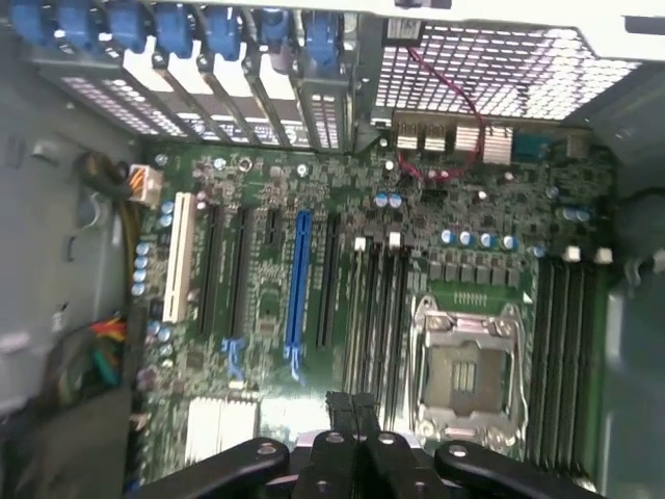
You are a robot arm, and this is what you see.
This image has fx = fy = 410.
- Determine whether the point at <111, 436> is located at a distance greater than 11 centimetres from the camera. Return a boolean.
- True
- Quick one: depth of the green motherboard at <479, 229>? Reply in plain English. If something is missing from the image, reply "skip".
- The distance from the camera to the green motherboard at <479, 229> is 28.1 centimetres.
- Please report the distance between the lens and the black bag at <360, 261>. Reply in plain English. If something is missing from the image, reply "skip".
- skip
